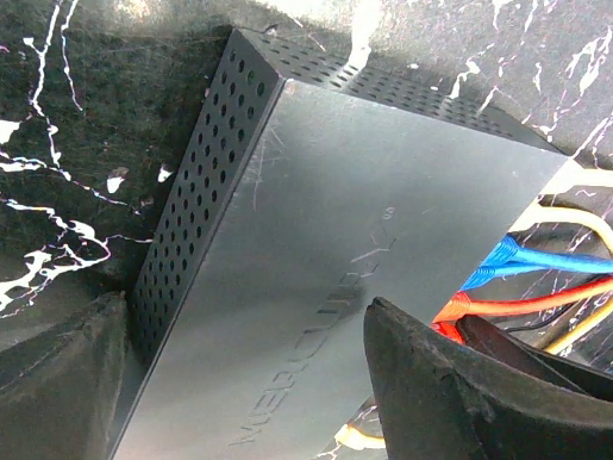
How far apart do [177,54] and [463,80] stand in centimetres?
8.3

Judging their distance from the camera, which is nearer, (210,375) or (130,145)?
(130,145)

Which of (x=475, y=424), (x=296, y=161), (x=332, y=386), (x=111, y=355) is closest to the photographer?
(x=475, y=424)

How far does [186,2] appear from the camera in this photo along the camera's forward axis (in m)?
0.10

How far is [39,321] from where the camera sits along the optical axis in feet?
0.44

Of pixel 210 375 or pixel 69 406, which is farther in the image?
pixel 210 375

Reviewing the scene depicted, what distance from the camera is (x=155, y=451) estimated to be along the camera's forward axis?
15.6 cm

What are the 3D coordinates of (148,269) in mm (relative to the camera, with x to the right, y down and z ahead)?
(-43, 11, 135)

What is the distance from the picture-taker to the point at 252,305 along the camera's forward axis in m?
0.13

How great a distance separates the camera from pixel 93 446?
11.0 cm

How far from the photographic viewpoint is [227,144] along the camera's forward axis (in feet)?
0.34

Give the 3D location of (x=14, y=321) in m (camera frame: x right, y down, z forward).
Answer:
(-0.079, 0.025, 0.131)

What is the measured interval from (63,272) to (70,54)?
0.193 ft

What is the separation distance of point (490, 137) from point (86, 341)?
0.330 ft

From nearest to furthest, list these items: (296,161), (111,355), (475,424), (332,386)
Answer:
(475,424) → (296,161) → (111,355) → (332,386)

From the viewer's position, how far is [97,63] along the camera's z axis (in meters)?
0.10

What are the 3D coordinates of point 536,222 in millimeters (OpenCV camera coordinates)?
(94, -3, 223)

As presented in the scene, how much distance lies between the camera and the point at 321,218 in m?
0.12

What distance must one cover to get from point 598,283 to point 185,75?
0.808 ft

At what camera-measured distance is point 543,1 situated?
0.470 ft

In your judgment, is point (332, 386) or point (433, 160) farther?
point (332, 386)

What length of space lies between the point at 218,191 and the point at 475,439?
0.06 metres

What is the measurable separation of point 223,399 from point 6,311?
0.217ft
